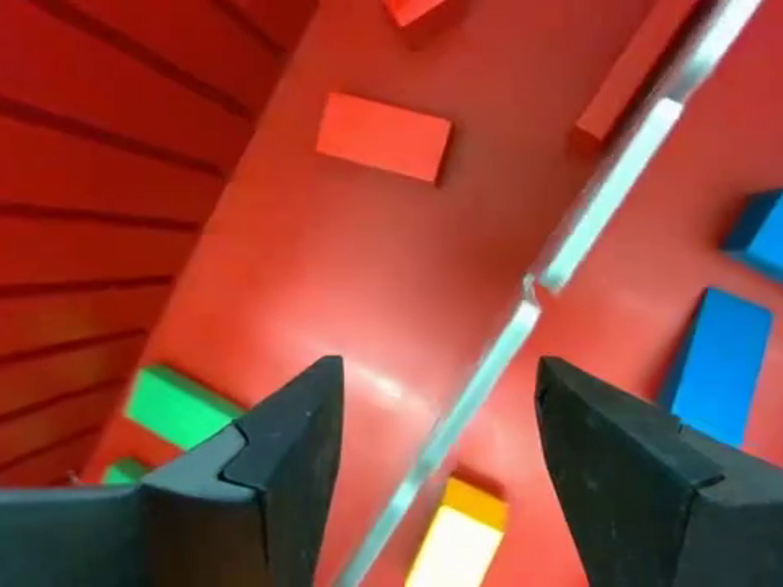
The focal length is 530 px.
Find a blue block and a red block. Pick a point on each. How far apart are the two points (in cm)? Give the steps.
Blue block: pixel (718, 362), depth ~ 22.6 cm
Red block: pixel (384, 134), depth ~ 24.9 cm
Difference across the image ~ 17.8 cm
Depth difference = 24.9 - 22.6 = 2.3 cm
Straight-line distance = sqrt(difference across the image**2 + depth difference**2) = sqrt(17.8**2 + 2.3**2) = 17.9 cm
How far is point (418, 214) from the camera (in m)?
0.26
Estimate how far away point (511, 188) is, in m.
0.25
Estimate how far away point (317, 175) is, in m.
0.27
